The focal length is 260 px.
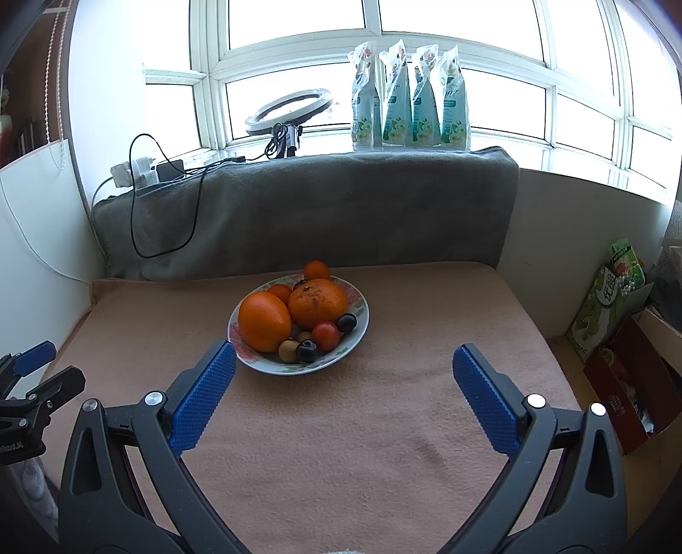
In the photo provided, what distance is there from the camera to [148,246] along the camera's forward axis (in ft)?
1.302

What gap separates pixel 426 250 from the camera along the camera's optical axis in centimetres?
40.6

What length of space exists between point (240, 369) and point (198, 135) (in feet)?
3.528

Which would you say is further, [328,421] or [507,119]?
[507,119]

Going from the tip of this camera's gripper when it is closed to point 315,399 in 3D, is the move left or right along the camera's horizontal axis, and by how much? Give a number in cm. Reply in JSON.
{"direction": "left", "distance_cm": 3.0}

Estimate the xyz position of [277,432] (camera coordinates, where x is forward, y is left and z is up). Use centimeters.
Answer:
(21.6, 6.4, -16.0)

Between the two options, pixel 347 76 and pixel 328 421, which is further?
pixel 347 76

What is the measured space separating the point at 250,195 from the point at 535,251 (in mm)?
511

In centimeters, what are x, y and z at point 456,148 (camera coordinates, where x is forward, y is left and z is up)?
(46.7, -23.6, 25.1)

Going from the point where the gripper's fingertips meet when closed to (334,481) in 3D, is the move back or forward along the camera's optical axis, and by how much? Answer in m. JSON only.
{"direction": "forward", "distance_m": 0.040}

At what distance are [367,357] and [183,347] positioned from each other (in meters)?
0.259

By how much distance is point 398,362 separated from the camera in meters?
0.279

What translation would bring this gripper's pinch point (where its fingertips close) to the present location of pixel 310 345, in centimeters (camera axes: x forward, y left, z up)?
(13.8, 3.5, -4.4)

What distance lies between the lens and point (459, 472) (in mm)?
161

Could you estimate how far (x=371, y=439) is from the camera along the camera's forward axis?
20.4 centimetres

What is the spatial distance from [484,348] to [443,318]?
7.1 cm

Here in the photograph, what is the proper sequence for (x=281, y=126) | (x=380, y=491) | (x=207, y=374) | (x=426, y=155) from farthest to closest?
1. (x=281, y=126)
2. (x=426, y=155)
3. (x=380, y=491)
4. (x=207, y=374)

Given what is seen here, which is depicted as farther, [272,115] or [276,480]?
[272,115]

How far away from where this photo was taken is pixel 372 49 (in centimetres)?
36.0

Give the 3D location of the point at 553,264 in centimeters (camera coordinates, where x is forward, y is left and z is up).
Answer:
(42.2, -44.7, 0.9)

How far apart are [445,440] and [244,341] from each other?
0.251m

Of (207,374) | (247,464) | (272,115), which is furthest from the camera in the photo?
(272,115)

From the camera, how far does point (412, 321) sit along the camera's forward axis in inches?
13.03

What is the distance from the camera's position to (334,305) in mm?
302

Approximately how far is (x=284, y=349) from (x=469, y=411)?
205mm

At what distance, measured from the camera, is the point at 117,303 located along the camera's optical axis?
0.401m

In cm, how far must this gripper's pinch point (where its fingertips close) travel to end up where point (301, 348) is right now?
14.7
